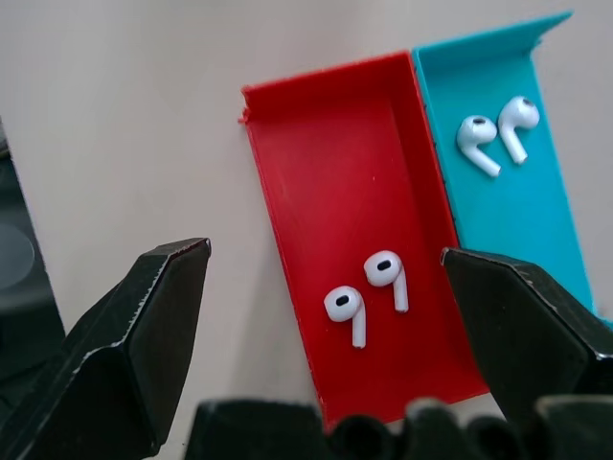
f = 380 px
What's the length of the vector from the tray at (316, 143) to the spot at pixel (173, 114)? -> around 65mm
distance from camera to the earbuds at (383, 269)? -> around 168mm
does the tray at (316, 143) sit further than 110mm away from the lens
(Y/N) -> Y
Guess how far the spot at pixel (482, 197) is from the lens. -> around 174mm
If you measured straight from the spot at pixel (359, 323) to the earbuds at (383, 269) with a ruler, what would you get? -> around 26mm
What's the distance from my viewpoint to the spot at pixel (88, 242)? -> around 165mm
